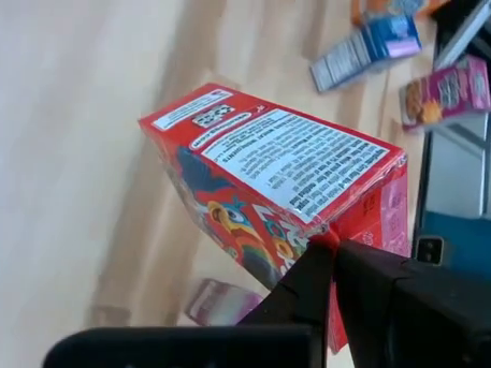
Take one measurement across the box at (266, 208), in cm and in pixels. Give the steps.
Physical span ≈ 7.4 cm
Opposite edges: (247, 268), (299, 113)
Span in the image = √((299 - 247)² + (268 - 113)²) = 163 px
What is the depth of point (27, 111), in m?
0.293
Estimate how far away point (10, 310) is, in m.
0.275
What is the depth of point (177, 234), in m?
0.355
